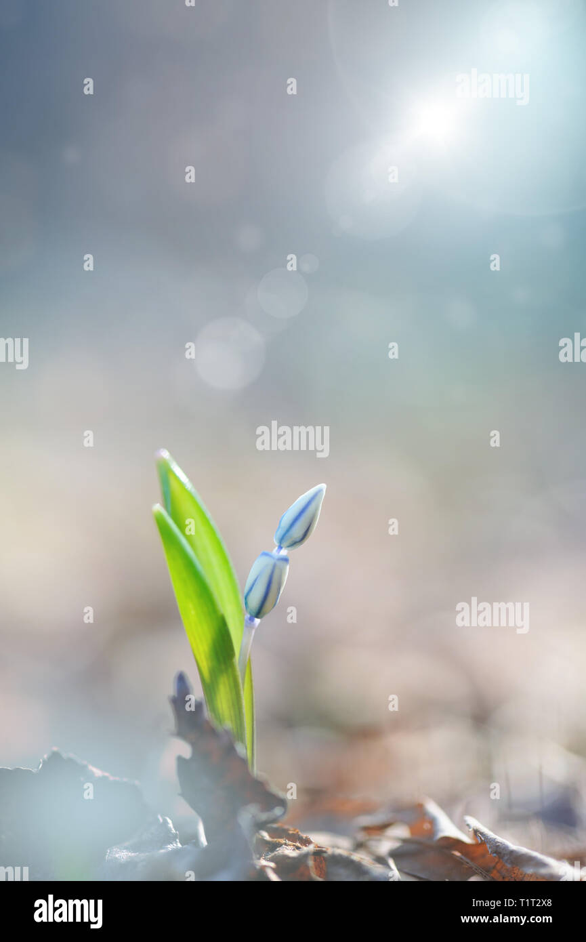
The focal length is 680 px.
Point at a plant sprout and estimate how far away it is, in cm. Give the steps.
Pixel: (223, 591)
Edge pixels: (164, 451), (252, 767)
Size in the image = √((252 - 164)² + (767 - 451)²) = 328 px
Physical size ≈ 5.8 cm
Depth = focal length · physical size / size in the image = 680 · 5.8 / 328 = 12.0 cm
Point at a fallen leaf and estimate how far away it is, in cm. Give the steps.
Pixel: (217, 770)
Edge pixels: (175, 679), (264, 821)
Size in the image = √((264 - 175)² + (821 - 679)²) = 168 px
Physical size ≈ 2.6 cm
Depth = focal length · physical size / size in the image = 680 · 2.6 / 168 = 10.5 cm
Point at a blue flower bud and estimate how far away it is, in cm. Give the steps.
Pixel: (265, 583)
Edge pixels: (253, 617), (277, 552)
Size in the image = √((277 - 253)² + (617 - 552)²) = 69 px
Physical size ≈ 1.2 cm
Depth = focal length · physical size / size in the image = 680 · 1.2 / 69 = 11.8 cm
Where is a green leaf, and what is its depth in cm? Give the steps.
Pixel: (210, 563)
Edge pixels: (162, 451), (253, 767)
Size in the image = √((253 - 162)² + (767 - 451)²) = 329 px
Physical size ≈ 6.3 cm
Depth = focal length · physical size / size in the image = 680 · 6.3 / 329 = 13.0 cm
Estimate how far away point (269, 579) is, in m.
0.12
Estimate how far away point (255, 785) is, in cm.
10.5
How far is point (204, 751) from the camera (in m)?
0.10
